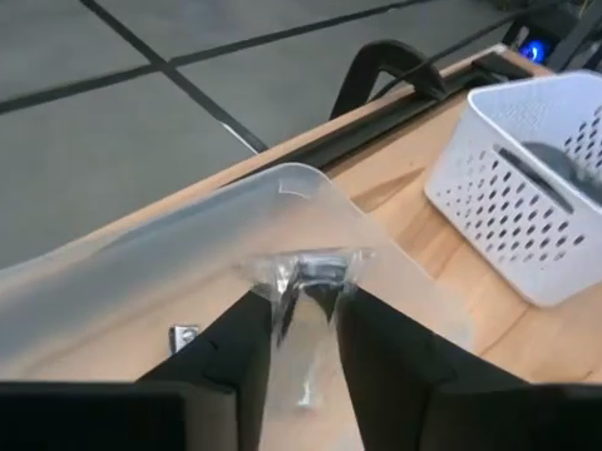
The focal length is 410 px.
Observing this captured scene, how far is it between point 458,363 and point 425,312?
0.687ft

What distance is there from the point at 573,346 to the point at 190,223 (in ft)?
0.854

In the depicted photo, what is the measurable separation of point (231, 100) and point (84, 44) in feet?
2.447

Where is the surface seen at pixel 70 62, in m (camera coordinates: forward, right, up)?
(1.695, -1.004, 0.715)

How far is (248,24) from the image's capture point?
233.3 cm

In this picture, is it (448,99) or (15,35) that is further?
(15,35)

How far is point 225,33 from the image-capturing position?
2.204 meters

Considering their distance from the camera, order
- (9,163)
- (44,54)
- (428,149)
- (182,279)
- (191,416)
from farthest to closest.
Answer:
1. (44,54)
2. (9,163)
3. (428,149)
4. (182,279)
5. (191,416)

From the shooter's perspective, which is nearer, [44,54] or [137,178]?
[137,178]

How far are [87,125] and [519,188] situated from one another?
157.8 centimetres

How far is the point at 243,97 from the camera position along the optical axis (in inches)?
72.80

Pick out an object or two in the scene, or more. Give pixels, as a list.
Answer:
- silvery tube (305, 282)

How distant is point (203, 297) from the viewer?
22.8 centimetres

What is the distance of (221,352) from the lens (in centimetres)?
6.6

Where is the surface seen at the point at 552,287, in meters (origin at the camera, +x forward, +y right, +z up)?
(0.277, 0.165, -0.041)

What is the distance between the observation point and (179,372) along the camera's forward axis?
5.9cm

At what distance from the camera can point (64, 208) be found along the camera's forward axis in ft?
3.997

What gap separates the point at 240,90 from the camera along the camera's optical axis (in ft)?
6.163
